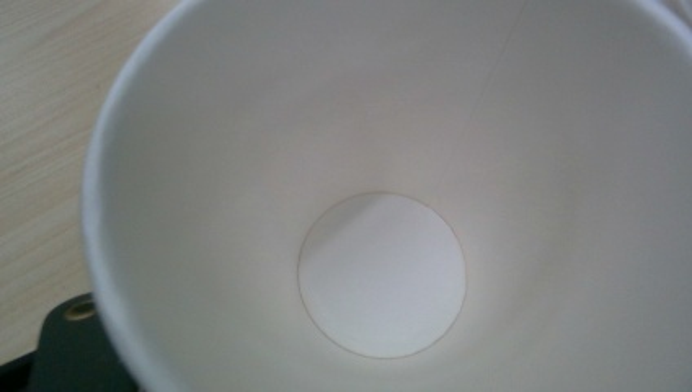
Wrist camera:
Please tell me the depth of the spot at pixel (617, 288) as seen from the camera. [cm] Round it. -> About 7 centimeters.
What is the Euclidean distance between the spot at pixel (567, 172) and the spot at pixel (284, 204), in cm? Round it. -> About 7 centimeters.
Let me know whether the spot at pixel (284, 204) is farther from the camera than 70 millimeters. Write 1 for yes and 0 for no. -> 1
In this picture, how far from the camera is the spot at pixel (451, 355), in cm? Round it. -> About 9 centimeters.
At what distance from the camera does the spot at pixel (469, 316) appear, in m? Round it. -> About 0.10 meters.
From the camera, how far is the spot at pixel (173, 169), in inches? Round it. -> About 3 inches.
